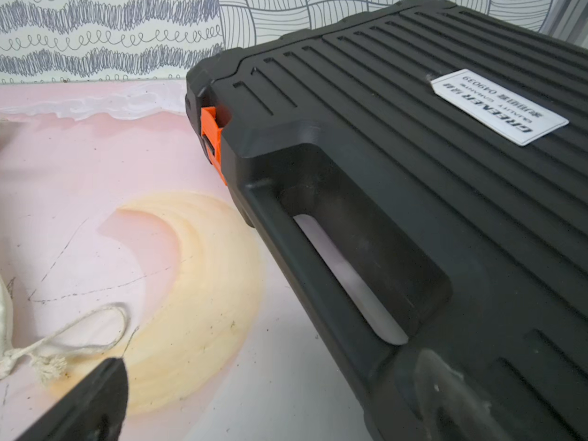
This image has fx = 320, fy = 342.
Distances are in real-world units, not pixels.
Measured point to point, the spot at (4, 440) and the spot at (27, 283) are 9 cm apart.
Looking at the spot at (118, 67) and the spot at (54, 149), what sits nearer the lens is the spot at (54, 149).
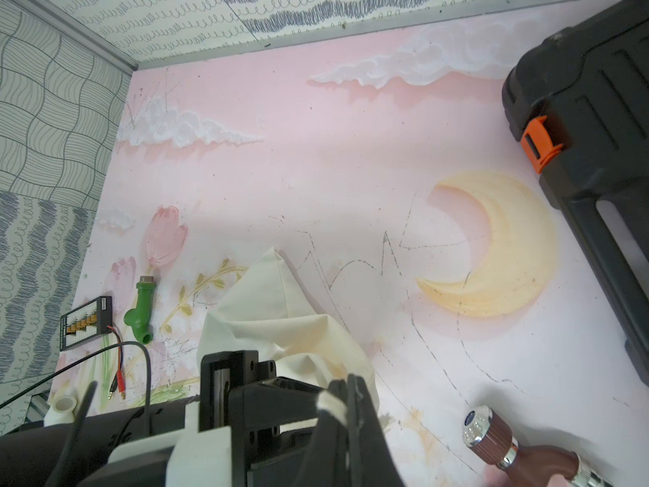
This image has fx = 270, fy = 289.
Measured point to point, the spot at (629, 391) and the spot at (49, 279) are 96 cm apart.
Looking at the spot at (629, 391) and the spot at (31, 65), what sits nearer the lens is the spot at (629, 391).
